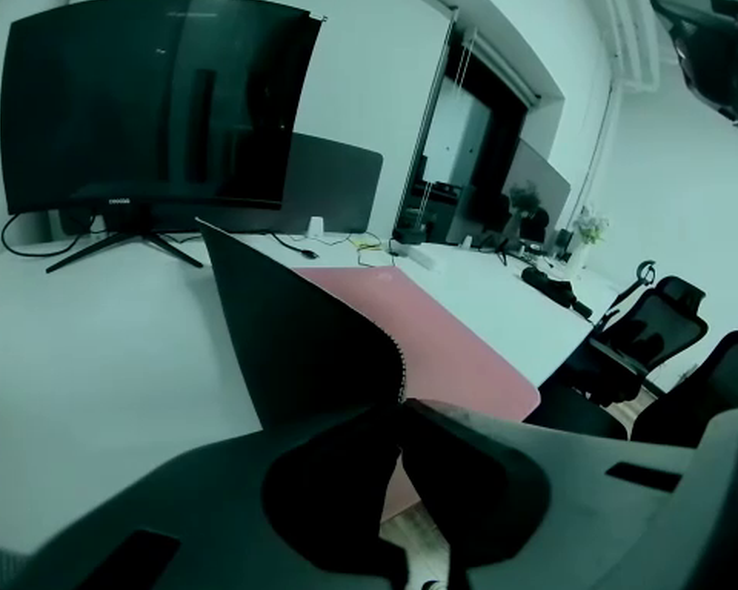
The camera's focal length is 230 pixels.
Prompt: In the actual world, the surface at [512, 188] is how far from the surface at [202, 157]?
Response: About 95.7 cm

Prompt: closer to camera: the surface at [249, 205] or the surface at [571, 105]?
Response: The surface at [249, 205]

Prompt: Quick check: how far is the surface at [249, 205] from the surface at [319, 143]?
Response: About 24.0 cm

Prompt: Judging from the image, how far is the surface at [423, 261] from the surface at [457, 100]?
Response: About 102.9 cm

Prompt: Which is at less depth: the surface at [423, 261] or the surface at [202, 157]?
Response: The surface at [202, 157]

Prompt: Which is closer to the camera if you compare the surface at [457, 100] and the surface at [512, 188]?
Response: The surface at [512, 188]

